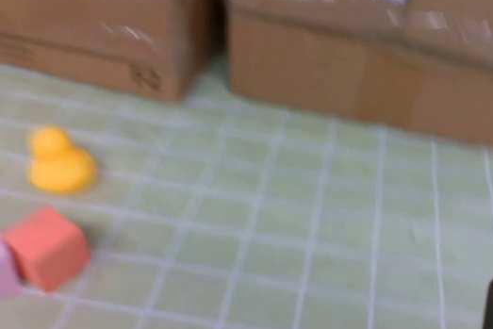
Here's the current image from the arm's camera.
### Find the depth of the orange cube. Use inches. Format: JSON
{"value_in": 14.0}

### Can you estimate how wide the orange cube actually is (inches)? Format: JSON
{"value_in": 1.7}

